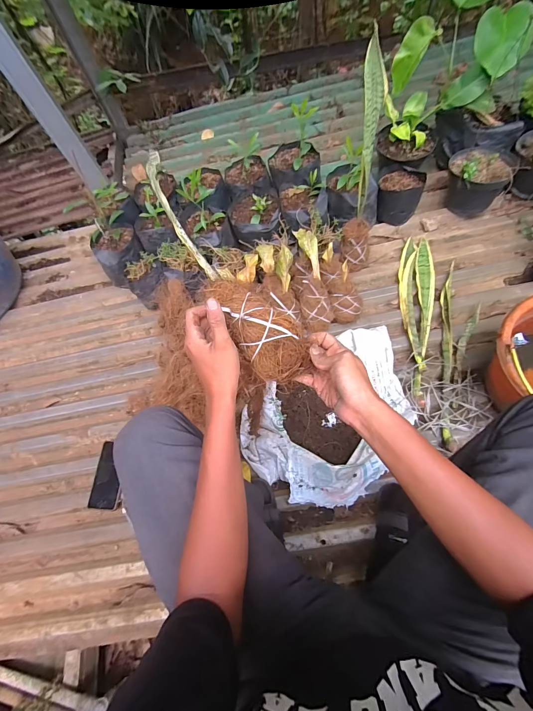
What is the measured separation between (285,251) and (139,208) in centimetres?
54.1

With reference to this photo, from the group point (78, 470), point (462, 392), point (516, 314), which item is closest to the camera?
point (516, 314)

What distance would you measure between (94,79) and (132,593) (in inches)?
69.65

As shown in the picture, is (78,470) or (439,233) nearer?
(78,470)

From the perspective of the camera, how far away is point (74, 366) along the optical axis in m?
0.963

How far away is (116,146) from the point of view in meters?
1.417

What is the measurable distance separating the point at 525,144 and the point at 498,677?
1270mm

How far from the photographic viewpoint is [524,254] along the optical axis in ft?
2.956

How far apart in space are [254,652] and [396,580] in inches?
8.54

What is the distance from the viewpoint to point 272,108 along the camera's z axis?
136.1 centimetres

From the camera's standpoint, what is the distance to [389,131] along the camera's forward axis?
0.952 metres

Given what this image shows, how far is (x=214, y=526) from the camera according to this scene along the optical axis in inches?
15.03

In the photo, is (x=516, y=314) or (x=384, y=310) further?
(x=384, y=310)

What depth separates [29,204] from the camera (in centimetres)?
135.4

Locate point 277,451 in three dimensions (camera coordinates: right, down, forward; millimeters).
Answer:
(25, 221, 726)

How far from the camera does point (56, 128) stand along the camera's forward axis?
3.124 ft

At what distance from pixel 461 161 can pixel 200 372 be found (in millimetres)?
1021

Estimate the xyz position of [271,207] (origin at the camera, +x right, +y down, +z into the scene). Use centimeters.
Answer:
(1.4, -44.1, 94.1)

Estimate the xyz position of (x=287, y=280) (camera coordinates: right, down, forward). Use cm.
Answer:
(5.2, -18.7, 78.9)

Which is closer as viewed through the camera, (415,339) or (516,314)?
(516,314)

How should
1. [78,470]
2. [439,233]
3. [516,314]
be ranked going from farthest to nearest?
[439,233]
[78,470]
[516,314]

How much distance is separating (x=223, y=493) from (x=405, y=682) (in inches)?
9.29

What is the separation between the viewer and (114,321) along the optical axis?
1026 millimetres
